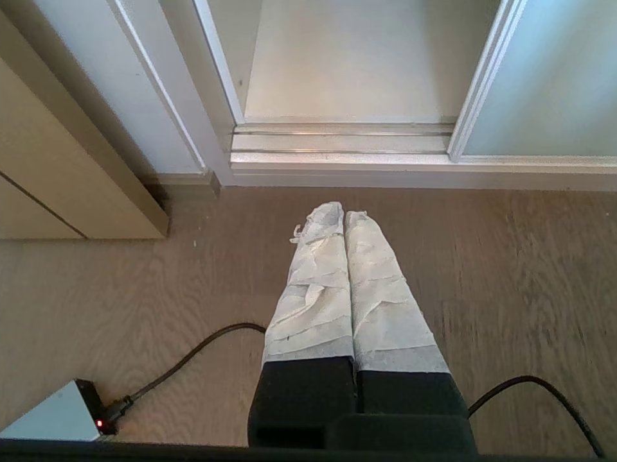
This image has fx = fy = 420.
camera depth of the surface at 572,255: 75.5 centimetres
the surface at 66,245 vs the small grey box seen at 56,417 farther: The surface at 66,245
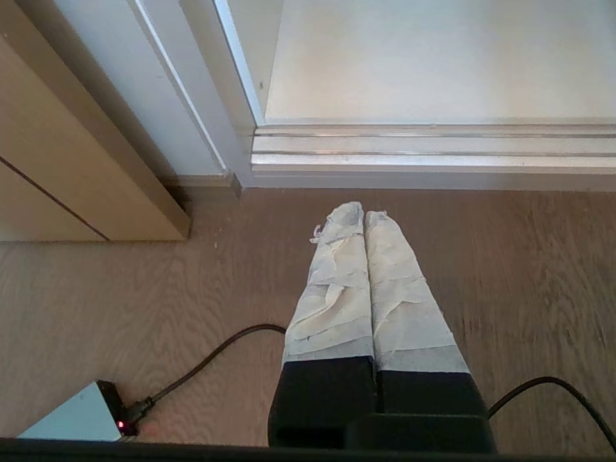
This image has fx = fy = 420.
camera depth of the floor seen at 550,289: 71.2 centimetres
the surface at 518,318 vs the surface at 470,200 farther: The surface at 470,200
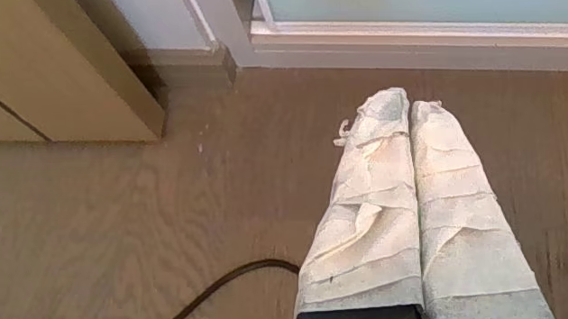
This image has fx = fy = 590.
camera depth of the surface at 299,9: 75.6 centimetres
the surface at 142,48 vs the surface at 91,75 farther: The surface at 142,48
